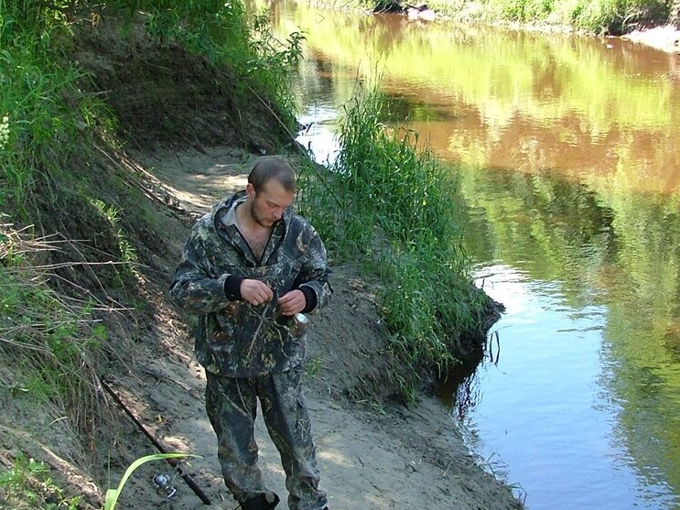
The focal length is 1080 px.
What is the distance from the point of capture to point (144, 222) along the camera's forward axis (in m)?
7.18

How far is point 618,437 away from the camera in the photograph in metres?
7.65

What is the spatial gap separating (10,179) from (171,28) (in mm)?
3423

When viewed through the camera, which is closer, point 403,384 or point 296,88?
point 403,384

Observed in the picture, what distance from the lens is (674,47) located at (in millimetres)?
28436

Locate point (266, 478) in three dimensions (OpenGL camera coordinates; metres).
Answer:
(-0.37, -1.13, -5.44)

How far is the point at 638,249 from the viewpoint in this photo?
12.2 m

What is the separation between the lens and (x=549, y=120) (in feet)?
65.1

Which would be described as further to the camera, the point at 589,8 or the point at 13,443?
the point at 589,8

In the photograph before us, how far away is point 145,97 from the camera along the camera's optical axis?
10.2 meters

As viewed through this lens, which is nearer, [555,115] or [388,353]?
[388,353]

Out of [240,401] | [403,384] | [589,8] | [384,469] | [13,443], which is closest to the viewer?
[13,443]

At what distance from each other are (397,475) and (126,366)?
1632 millimetres

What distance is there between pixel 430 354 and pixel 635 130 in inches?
456

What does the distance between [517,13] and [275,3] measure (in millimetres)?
11957

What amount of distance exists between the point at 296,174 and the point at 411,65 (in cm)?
1752

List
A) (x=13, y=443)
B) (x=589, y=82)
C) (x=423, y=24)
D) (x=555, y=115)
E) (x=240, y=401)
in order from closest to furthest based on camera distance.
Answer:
(x=13, y=443)
(x=240, y=401)
(x=555, y=115)
(x=589, y=82)
(x=423, y=24)

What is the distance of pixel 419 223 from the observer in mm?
9751

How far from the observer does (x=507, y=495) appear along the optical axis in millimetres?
6700

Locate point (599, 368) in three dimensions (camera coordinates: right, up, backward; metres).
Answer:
(2.16, -0.94, -8.87)

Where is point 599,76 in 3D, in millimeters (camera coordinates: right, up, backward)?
(5901, 4061, -24692)

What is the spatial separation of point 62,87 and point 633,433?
15.2ft

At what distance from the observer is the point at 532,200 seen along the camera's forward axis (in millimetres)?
14326
